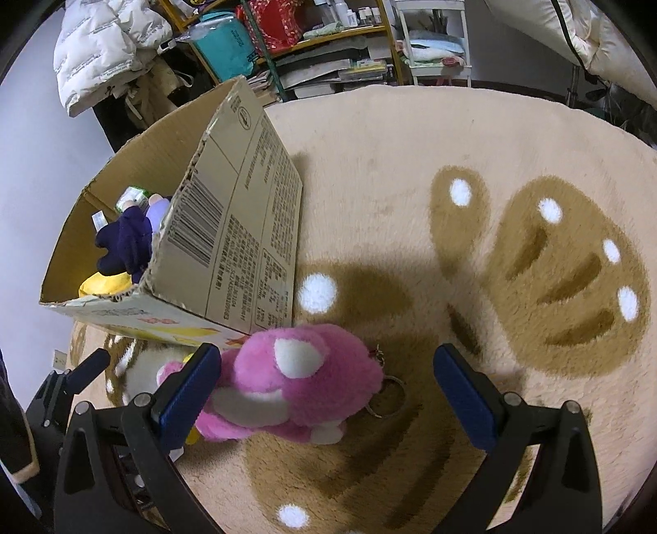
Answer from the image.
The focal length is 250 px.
For the point at column 230, row 362 versus the point at column 390, row 243, closer to the camera is the point at column 230, row 362.
Comparing how far the point at column 462, row 98 and the point at column 171, row 232 are from the camera, the nearer is the point at column 171, row 232.
Between the point at column 299, row 86 and the point at column 233, row 153, the one closer to the camera is the point at column 233, row 153.
In this image, the depth of the point at column 261, row 112 is roughly 13.7cm.
